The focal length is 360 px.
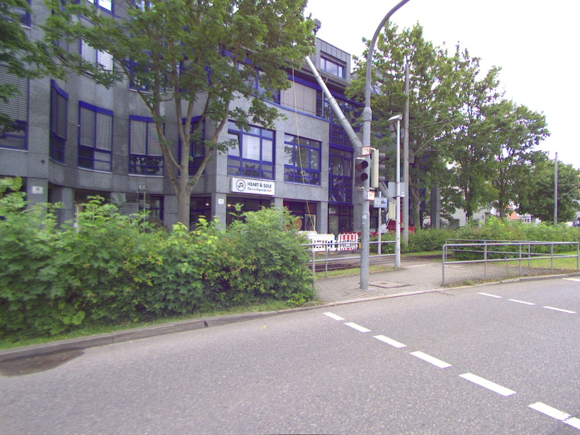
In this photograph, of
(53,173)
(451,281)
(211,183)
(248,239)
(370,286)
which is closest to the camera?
(248,239)

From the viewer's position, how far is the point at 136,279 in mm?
5172

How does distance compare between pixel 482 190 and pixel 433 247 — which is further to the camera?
pixel 482 190

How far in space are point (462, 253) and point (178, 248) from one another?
12.9 meters

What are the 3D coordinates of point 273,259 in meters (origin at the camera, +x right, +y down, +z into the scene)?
(-0.30, 0.72, 6.44)

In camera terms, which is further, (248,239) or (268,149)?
(268,149)

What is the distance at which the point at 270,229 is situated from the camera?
7.54m

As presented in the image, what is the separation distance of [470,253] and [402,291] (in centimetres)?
824

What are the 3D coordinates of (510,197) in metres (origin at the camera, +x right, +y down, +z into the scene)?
(21.07, -1.83, 33.26)

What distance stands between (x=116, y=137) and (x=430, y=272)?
1628cm

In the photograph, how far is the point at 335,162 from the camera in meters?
27.6

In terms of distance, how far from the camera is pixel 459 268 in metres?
12.2

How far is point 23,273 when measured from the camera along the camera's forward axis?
14.6ft

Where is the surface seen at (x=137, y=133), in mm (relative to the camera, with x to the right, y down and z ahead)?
(-8015, -4233, 19096)

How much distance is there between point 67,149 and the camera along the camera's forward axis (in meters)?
16.4

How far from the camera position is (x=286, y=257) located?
6654 millimetres

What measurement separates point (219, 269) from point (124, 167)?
1514cm

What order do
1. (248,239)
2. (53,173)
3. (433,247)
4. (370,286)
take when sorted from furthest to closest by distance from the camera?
(433,247) → (53,173) → (370,286) → (248,239)

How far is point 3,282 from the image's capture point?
14.2 ft

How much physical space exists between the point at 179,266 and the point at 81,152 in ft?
48.8

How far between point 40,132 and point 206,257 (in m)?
11.6

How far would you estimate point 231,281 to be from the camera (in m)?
6.04

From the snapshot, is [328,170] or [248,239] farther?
[328,170]
